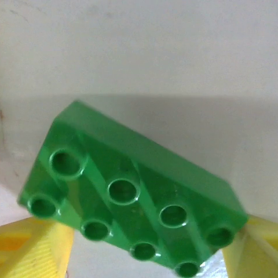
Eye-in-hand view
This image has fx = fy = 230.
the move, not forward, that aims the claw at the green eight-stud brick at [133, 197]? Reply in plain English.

4 mm left and 29 mm up in the end effector's frame.

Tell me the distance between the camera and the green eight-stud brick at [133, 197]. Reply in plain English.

That's 63 mm.

